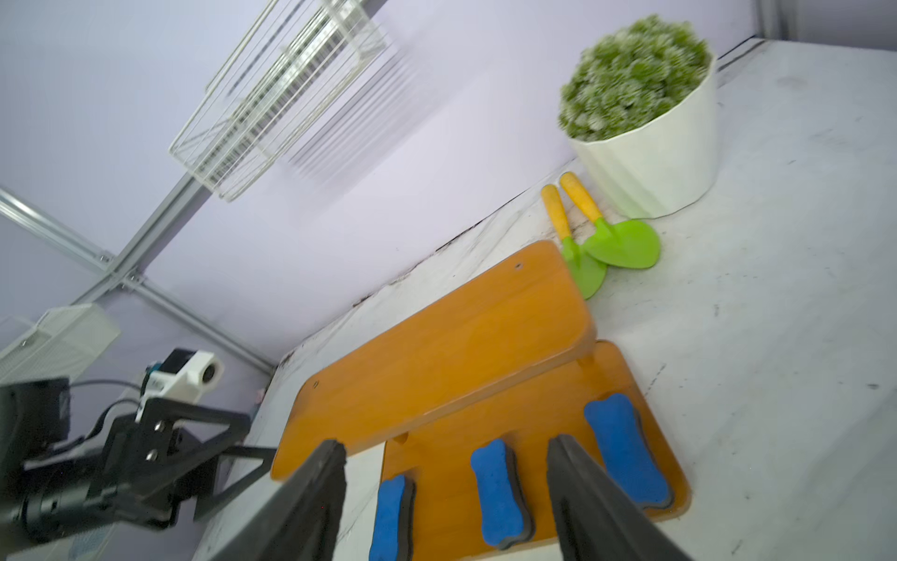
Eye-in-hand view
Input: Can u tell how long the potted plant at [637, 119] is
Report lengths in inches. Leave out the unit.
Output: 7.3
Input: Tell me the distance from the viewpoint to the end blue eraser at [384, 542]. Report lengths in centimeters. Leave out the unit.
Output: 29.9
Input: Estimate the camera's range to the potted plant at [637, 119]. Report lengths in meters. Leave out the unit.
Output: 0.299
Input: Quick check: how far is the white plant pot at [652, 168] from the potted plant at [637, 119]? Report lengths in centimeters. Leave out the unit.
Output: 4.8
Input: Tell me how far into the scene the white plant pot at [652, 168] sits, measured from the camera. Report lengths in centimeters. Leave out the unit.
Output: 31.5
